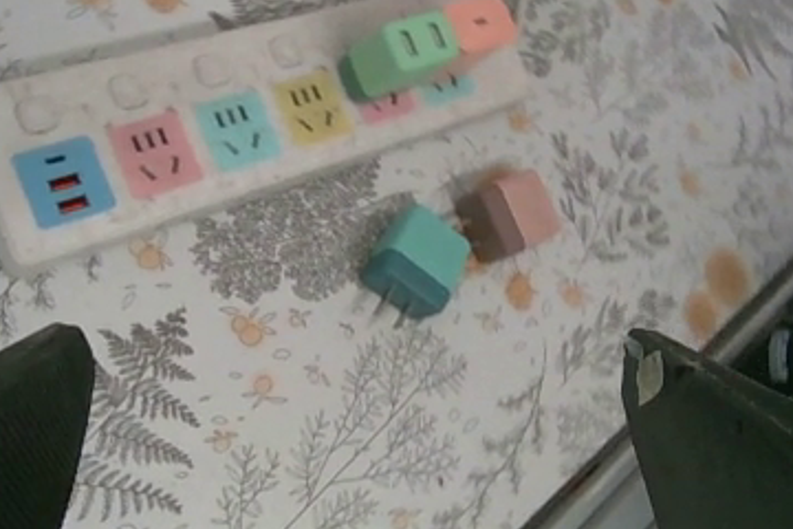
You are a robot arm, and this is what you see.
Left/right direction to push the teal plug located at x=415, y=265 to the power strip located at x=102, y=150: left.
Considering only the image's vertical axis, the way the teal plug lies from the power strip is down.
